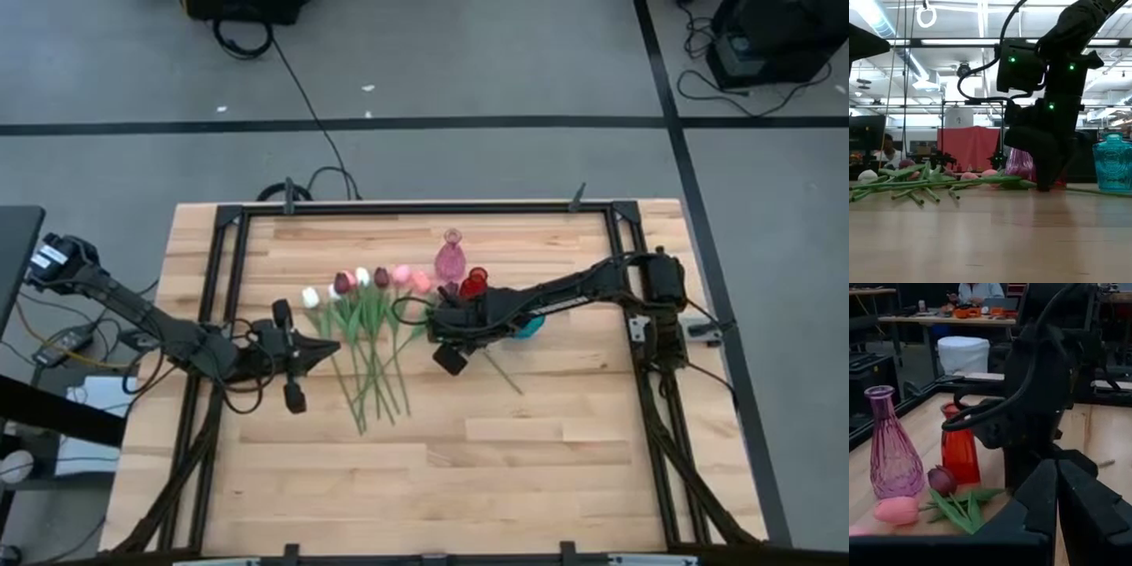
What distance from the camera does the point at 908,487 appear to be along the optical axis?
42.1 centimetres

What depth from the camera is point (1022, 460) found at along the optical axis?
1.142ft

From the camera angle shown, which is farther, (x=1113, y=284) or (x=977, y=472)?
(x=1113, y=284)

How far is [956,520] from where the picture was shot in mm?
360

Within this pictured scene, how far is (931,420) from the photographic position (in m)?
0.642

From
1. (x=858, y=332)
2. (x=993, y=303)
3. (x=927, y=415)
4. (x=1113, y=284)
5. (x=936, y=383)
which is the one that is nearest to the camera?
(x=927, y=415)

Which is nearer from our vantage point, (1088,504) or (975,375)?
(1088,504)

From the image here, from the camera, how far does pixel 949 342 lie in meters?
2.561

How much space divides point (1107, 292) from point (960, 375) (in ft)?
6.844

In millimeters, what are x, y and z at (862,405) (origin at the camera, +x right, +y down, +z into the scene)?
(-902, -138, 2297)

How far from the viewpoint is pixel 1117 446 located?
49.8 centimetres

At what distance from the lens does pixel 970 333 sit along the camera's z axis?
2.923 metres

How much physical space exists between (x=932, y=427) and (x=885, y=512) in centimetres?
25.5

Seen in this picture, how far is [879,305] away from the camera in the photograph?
147.56 inches

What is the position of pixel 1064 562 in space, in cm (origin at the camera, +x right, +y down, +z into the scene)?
(7.5, 14.1, 30.2)

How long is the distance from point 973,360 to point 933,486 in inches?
85.94

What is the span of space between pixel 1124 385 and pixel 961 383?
421mm

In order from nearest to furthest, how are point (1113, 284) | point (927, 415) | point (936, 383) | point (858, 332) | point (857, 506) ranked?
point (857, 506)
point (927, 415)
point (936, 383)
point (1113, 284)
point (858, 332)

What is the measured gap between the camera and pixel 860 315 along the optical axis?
12.265ft

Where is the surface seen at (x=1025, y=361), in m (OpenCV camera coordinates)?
(0.031, -0.055, 0.260)

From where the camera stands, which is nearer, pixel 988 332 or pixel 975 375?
pixel 975 375

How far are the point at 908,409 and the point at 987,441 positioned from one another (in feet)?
1.329

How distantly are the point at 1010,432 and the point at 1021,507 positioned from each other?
23.8cm
